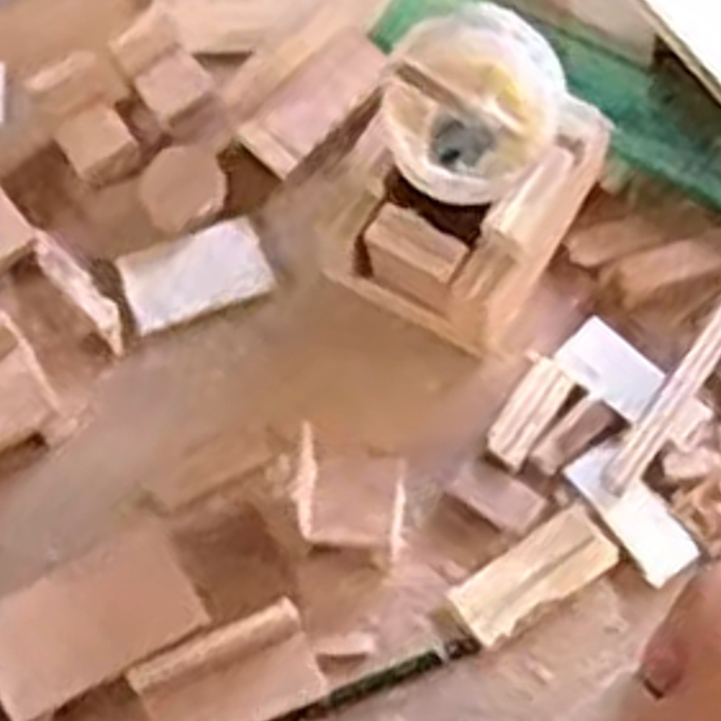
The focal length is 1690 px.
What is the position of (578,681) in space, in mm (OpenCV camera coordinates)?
(85, 125, 657)

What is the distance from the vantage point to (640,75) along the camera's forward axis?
73.1 centimetres

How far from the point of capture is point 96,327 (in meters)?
0.71

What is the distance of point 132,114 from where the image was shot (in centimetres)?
74.1

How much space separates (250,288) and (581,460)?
0.519ft

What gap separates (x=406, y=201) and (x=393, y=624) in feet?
0.55

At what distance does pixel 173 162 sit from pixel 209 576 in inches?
7.20

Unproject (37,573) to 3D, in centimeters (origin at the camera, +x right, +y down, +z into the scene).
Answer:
(-13.0, 8.5, 67.4)

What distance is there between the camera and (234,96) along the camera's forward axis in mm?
722

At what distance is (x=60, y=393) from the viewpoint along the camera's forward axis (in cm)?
70.4

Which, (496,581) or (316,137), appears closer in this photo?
(496,581)

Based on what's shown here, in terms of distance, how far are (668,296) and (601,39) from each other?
0.13 m

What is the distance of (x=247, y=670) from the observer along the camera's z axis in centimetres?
65.1

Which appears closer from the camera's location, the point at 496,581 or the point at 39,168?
the point at 496,581

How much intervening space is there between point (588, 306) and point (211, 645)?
8.60 inches

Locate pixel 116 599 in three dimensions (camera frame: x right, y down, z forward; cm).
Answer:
(-9.4, 9.2, 64.6)

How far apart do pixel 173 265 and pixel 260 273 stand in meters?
0.04

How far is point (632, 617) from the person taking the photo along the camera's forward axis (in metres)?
0.67

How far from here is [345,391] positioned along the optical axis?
0.71 meters

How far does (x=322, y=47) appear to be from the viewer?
73.9 cm
